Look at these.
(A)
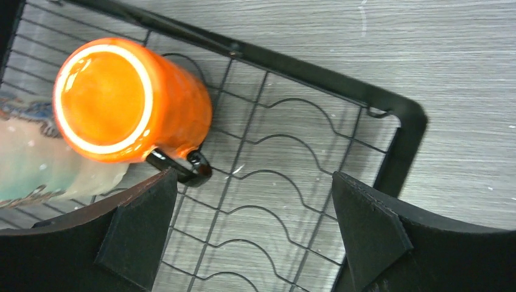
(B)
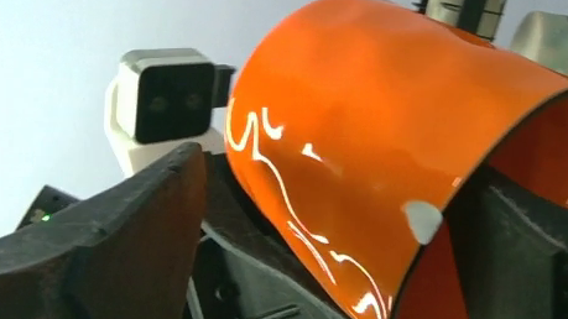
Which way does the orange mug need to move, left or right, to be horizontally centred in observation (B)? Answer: left
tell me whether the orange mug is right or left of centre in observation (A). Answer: left
